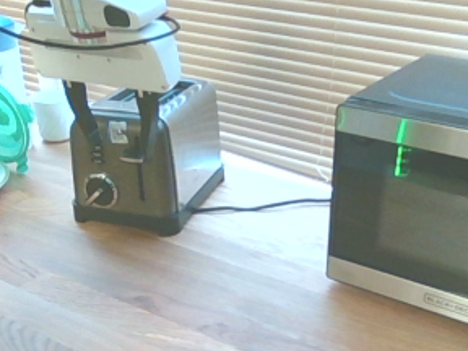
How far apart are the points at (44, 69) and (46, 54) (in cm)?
2.2
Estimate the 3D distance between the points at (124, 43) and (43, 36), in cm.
11.7
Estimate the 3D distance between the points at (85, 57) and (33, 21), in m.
0.076
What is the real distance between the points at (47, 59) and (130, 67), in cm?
12.4
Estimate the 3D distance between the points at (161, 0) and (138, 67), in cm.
7.9
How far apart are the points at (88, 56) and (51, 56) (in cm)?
5.9
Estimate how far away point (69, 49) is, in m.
0.776
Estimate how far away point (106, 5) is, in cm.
69.7
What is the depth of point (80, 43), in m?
0.765
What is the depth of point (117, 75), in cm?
76.8
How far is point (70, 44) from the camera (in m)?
0.773
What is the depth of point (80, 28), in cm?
73.5
